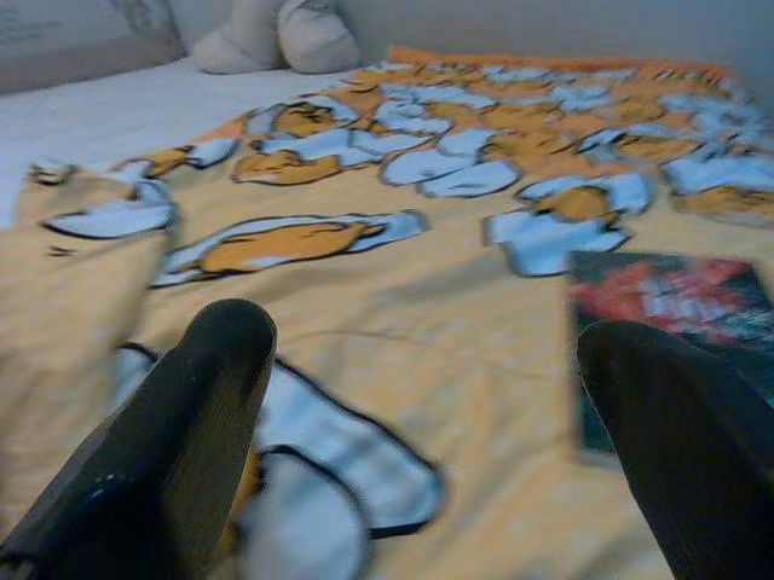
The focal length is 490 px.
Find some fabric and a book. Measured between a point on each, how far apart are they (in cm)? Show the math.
Fabric: at (318, 45), depth ≈ 124.8 cm
Book: at (708, 301), depth ≈ 35.6 cm
Offset in the image plane ≈ 76.1 cm
Depth offset = 124.8 − 35.6 = 89.2 cm
Straight-line distance = √(offset in the image plane² + depth offset²) = √(76.1² + 89.2²) = 117.3 cm
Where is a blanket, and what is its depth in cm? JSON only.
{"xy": [402, 210], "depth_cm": 51.2}
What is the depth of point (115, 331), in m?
0.369
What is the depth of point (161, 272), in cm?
43.7
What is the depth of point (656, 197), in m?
0.516
